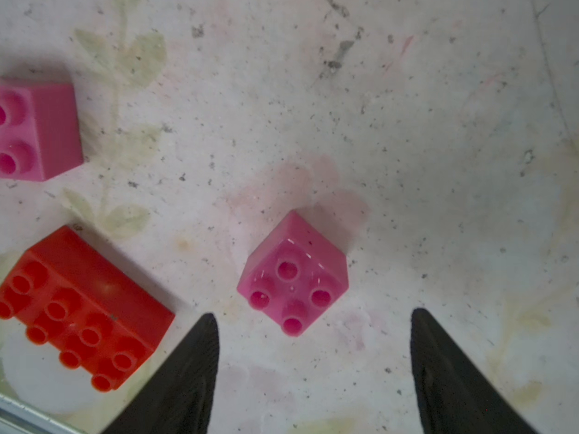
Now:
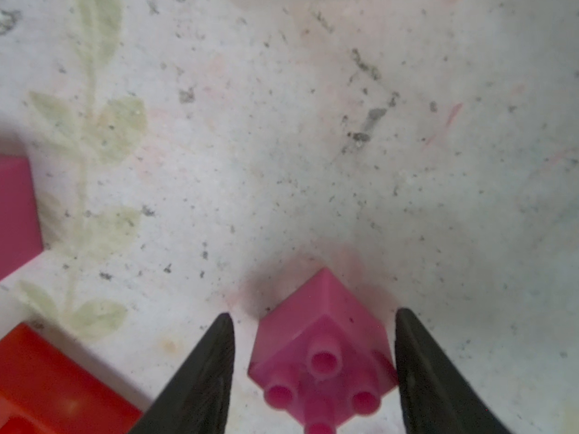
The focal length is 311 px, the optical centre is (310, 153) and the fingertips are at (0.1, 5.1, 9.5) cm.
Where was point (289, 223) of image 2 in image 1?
[279, 137]
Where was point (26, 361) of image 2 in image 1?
[70, 251]
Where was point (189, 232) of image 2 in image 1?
[200, 145]
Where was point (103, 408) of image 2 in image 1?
[131, 296]
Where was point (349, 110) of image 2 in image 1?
[324, 42]
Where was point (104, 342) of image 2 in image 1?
[131, 242]
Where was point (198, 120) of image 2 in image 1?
[206, 51]
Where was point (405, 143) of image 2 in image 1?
[369, 69]
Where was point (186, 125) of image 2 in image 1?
[197, 56]
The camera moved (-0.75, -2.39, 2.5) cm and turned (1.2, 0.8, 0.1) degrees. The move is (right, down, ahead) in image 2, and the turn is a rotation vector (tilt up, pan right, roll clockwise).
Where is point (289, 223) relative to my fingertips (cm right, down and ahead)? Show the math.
Match in image 1: (279, 137)
Lens distortion: small
With the camera's turn undone = (279, 137) rotated by (-1.2, -0.8, -0.1) degrees = (275, 144)
Disparity in y = 144 - 223 = -79 px
Pixels from centre = 144 - 153 = -9 px
Depth = (focal length * move down - pixels from centre * move ahead) / disparity = (311 * (-2.39) - (-9) * 2.5) / (-79) = (-743.29 - (-22.5)) / (-79) = -720.79 / (-79) = 9.1 cm
Right of the camera ~ -0.6 cm
Down from the camera ~ 1.9 cm
From the fingertips = (right, down, depth) - fingertips = (-0.6, 1.9, 9.1) - (0.1, 5.1, 9.5) = (-0.7, -3.2, -0.4) cm
Between the fingers? no
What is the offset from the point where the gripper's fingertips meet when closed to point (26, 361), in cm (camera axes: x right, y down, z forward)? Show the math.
Match in image 1: (70, 251)
Lens distortion: small
With the camera's turn undone = (70, 251) rotated by (-1.2, -0.8, -0.1) degrees = (61, 260)
Disparity in y = 260 - 361 = -101 px
Pixels from centre = 260 - 153 = 107 px
Depth = (focal length * move down - pixels from centre * move ahead) / disparity = (311 * (-2.39) - 107 * 2.5) / (-101) = (-743.29 - 267.5) / (-101) = -1010.79 / (-101) = 10.0 cm
Right of the camera ~ -9.2 cm
Down from the camera ~ 6.3 cm
From the fingertips = (right, down, depth) - fingertips = (-9.2, 6.3, 10.0) - (0.1, 5.1, 9.5) = (-9.3, 1.2, 0.5) cm
Between the fingers? no
